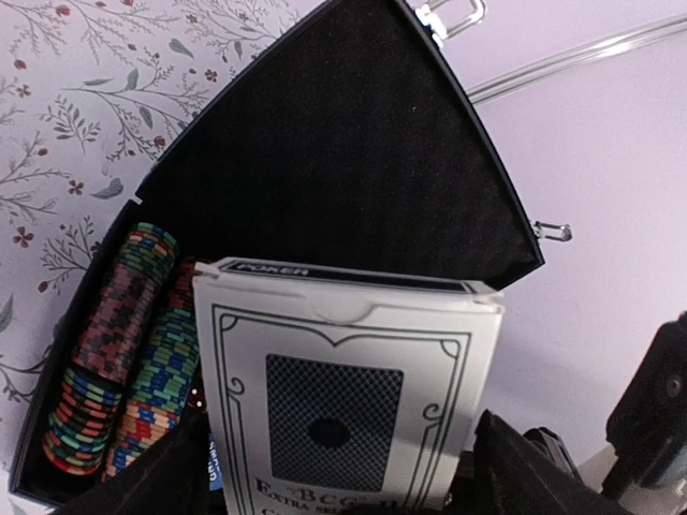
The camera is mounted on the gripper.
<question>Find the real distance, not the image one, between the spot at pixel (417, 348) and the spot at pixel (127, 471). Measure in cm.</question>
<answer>around 6.9 centimetres</answer>
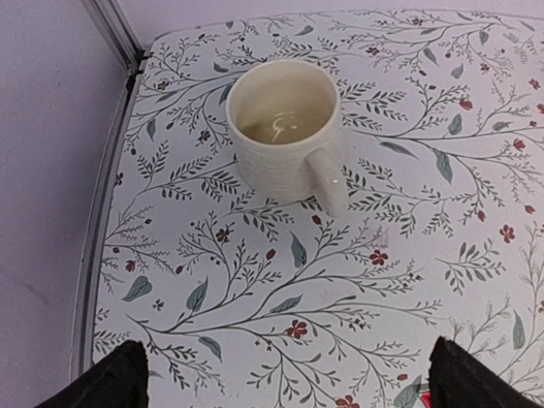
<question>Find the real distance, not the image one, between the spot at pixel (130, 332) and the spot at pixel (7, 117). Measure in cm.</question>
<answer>around 23.3 centimetres</answer>
